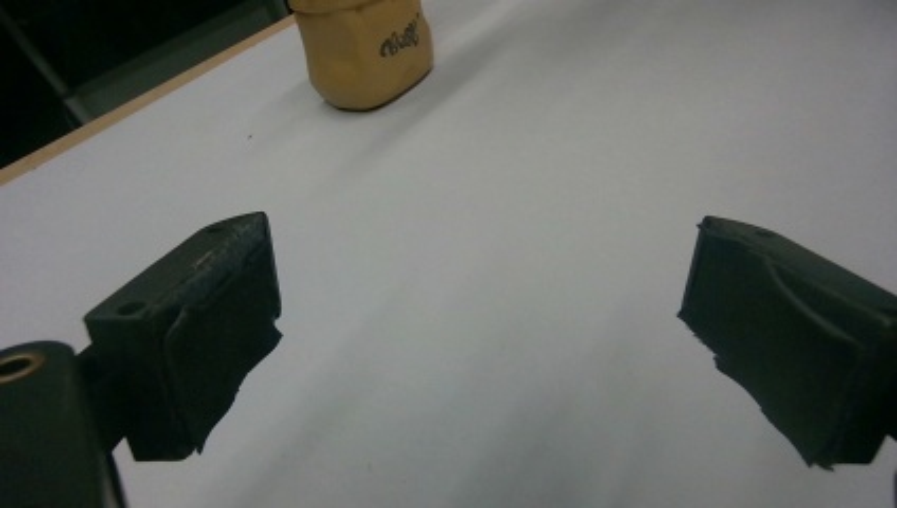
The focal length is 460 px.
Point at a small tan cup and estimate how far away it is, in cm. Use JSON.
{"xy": [364, 37], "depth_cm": 26.1}
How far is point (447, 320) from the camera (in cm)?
16.9
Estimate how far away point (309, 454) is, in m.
0.144
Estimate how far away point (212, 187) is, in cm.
26.7
